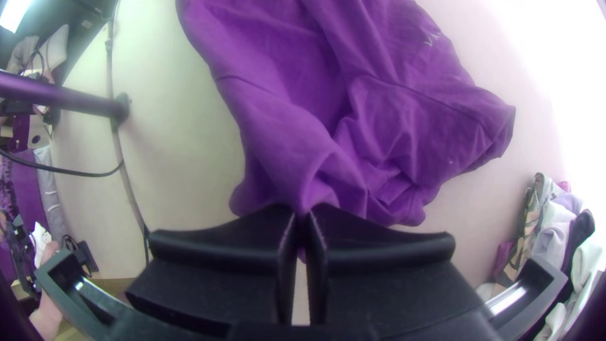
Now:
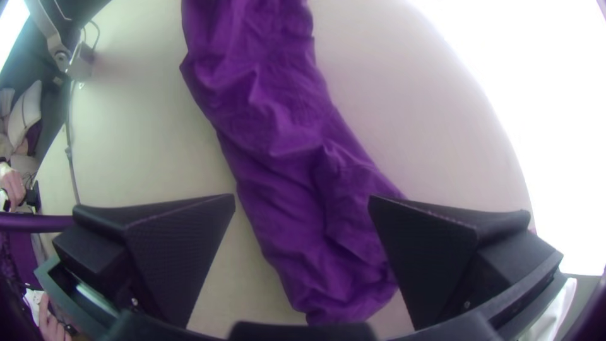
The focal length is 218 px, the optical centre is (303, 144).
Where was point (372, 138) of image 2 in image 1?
[450, 35]
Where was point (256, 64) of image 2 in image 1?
out of view
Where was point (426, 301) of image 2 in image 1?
on the gripper
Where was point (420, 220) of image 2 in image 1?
on the gripper
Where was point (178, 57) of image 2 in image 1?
out of view
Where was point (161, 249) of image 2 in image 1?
on the gripper
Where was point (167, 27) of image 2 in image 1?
out of view
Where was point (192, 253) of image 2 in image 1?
on the gripper
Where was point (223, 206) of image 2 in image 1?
on the gripper
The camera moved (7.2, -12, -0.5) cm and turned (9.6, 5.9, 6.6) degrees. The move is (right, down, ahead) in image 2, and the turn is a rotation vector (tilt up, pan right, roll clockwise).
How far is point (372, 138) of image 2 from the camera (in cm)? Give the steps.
In image 1: (450, 35)
Lens distortion: too large to triangulate
Depth by eye ≈ 25.9 cm
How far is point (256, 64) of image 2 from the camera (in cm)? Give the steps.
In image 1: out of view, so can't triangulate
Depth by eye ≈ 20.0 cm
